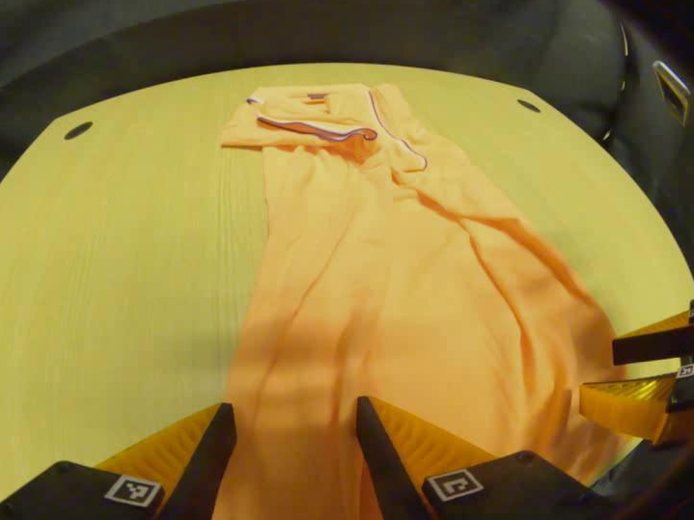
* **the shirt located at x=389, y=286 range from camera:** 0.202 m
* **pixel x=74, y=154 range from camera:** 0.282 m
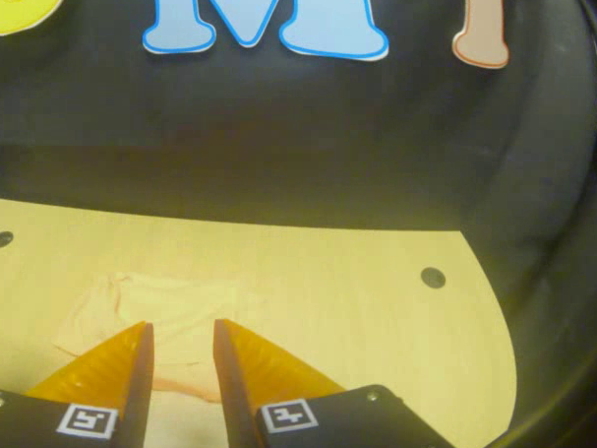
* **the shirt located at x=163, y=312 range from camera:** 0.404 m
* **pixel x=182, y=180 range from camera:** 0.544 m
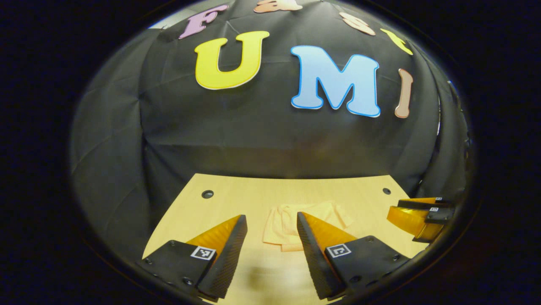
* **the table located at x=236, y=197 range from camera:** 0.537 m
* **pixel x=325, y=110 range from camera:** 0.487 m
